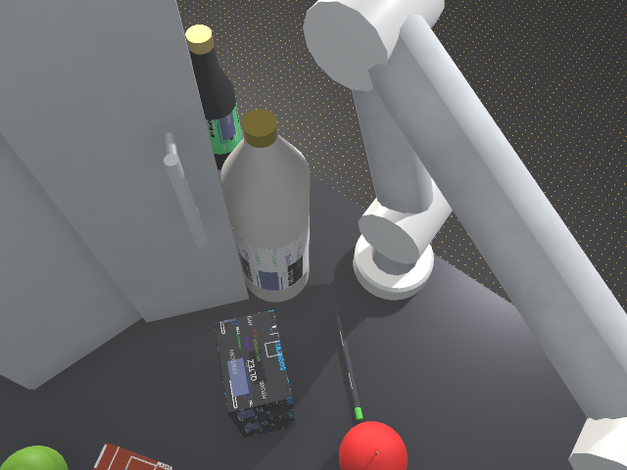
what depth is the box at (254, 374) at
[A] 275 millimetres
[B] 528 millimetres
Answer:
B
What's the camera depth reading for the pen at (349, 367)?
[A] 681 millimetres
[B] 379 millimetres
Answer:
A
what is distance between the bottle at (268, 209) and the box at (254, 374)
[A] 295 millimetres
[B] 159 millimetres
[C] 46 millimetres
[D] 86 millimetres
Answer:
B
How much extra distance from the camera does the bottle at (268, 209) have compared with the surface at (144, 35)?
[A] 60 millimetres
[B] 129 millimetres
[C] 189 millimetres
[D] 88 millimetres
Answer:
C
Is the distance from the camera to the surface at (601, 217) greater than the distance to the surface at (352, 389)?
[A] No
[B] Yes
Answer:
B
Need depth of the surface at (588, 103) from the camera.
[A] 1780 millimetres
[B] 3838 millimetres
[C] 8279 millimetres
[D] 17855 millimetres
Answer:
A
